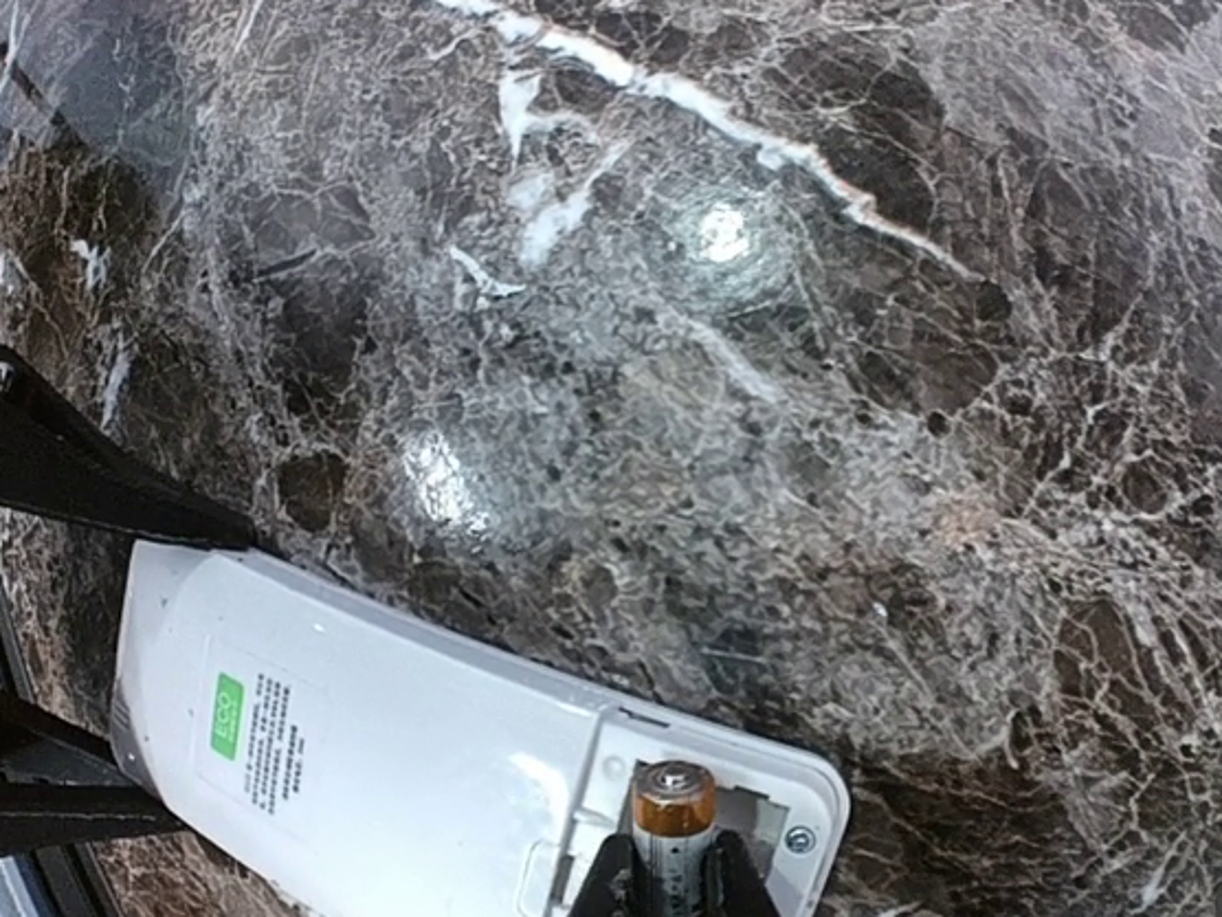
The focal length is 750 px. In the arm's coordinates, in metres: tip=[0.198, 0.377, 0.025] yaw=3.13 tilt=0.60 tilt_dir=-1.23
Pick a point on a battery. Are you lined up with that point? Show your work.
Battery: at (673, 792)
Spot straight below the gripper: (672, 863)
Error right in the image ≈ 0.002 m
Error up in the image ≈ 0.012 m
Image right, in the arm's axes = (cos(yaw), sin(yaw)) = (cos(3.13), sin(3.13)) = (-1.000, 0.012)
Image up, in the arm's axes = (-sin(yaw), cos(yaw)) = (-0.012, -1.000)
Move = error right × image right + error up × image up = 0.002 × (-1.000, 0.012) + 0.012 × (-0.012, -1.000) = (-0.002, -0.012) m
Goal = tip + move = (0.198, 0.377) + (-0.002, -0.012) = (0.196, 0.365) m
Distance to move = √((-0.002)² + (-0.012)²) = 0.012 m
Lined up (within 0.02 m)? 0.012 < 0.02, so yes
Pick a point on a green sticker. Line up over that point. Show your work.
Green sticker: at (229, 689)
Spot straight below the gripper: (672, 863)
Error right in the image ≈ -0.078 m
Error up in the image ≈ 0.018 m
Image right, in the arm's axes = (cos(yaw), sin(yaw)) = (cos(3.13), sin(3.13)) = (-1.000, 0.012)
Image up, in the arm's axes = (-sin(yaw), cos(yaw)) = (-0.012, -1.000)
Move = error right × image right + error up × image up = -0.078 × (-1.000, 0.012) + 0.018 × (-0.012, -1.000) = (0.078, -0.019) m
Goal = tip + move = (0.198, 0.377) + (0.078, -0.019) = (0.276, 0.358) m
Distance to move = √(0.078² + (-0.019)²) = 0.080 m
Lined up already (within 0.02 m)? 0.080 ≥ 0.02, so no
